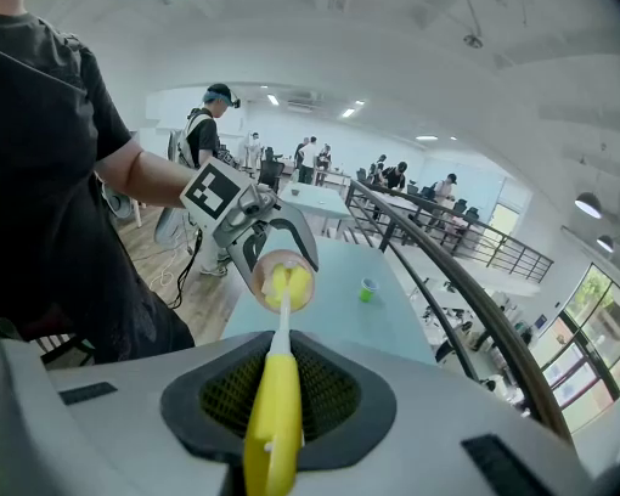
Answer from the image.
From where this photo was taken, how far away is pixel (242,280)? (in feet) 6.1
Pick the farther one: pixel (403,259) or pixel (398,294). pixel (403,259)
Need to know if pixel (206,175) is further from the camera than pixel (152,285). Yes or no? no
